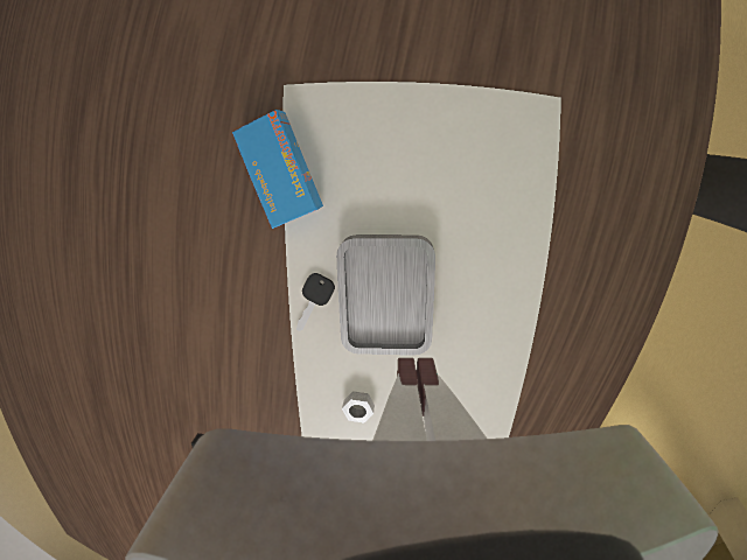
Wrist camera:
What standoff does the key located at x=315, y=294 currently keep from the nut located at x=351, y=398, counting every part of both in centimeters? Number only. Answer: 7.6
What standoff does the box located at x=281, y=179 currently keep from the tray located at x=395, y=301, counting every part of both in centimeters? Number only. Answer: 3.1
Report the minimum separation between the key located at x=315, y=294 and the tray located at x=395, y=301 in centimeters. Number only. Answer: 0.5
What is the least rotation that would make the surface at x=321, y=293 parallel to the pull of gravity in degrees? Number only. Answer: 90
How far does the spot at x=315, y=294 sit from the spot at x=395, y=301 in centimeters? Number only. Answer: 6.5
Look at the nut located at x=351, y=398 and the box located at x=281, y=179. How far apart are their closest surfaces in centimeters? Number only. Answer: 16.5
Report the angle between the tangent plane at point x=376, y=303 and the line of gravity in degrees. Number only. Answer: 90
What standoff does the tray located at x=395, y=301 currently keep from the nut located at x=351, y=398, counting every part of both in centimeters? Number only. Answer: 4.9
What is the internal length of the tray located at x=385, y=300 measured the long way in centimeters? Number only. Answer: 8.6
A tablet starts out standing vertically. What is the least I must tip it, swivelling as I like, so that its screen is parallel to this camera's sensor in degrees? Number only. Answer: 70
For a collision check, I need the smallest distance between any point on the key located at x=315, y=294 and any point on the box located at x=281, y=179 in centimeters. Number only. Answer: 4.8
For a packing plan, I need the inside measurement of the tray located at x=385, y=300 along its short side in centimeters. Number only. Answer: 6.3
